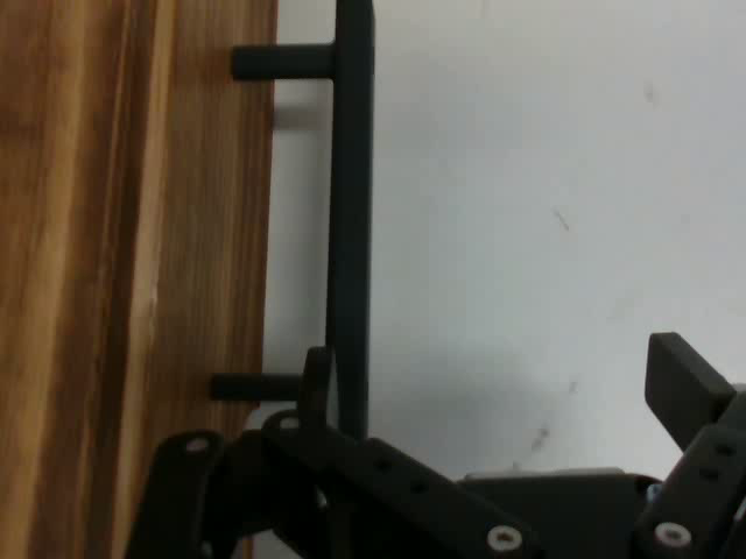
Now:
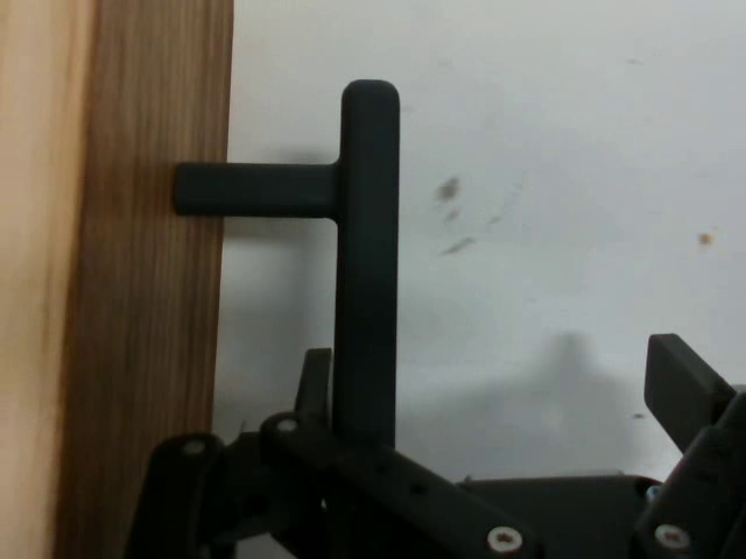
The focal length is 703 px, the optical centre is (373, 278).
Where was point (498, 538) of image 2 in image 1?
on the gripper
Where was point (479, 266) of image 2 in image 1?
out of view
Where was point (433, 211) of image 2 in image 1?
out of view
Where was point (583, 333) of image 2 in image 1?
out of view
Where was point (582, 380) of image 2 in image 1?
out of view
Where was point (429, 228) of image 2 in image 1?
out of view
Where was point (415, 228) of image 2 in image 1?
out of view
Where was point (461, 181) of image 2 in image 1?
out of view
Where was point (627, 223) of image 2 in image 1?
out of view
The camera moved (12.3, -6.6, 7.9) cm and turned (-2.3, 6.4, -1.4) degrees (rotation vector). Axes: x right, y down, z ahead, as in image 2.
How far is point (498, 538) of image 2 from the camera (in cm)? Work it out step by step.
Match in image 1: it moves with the camera, so can't triangulate
Depth ≈ 9.5 cm
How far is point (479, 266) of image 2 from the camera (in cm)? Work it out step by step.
Match in image 1: out of view, so can't triangulate
Depth ≈ 23.1 cm
